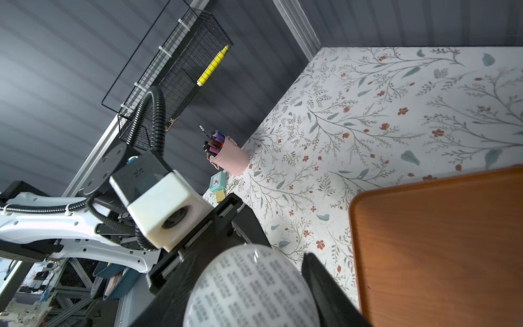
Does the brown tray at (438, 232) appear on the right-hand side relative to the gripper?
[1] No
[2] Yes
[2]
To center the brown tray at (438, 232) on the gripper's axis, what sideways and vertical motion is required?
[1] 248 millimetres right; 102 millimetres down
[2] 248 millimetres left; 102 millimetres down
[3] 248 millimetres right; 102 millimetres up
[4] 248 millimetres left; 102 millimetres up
[1]
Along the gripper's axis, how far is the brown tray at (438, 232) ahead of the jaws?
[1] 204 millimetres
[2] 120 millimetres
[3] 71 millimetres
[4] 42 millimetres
[2]
